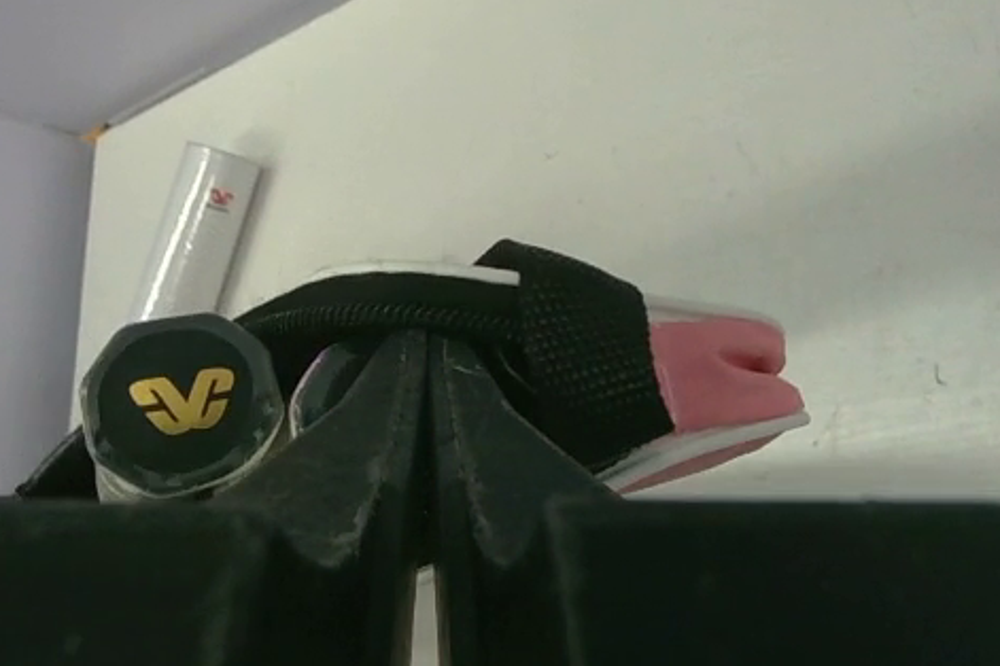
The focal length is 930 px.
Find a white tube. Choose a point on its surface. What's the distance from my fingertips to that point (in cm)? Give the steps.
Where the fingertips would meet: pixel (422, 349), depth ≈ 14.9 cm
White tube: pixel (196, 228), depth ≈ 76.3 cm
Ahead = object depth − fingertip depth = 76.3 − 14.9 = 61.4 cm
Right of the fingertips ≈ -19.9 cm
Down from the fingertips ≈ -2.5 cm
Total distance = √(ahead² + right² + down²) = √(61.4² + (-19.9)² + (-2.5)²) = 64.6 cm
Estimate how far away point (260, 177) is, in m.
0.806
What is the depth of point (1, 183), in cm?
93.2
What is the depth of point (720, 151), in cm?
53.1
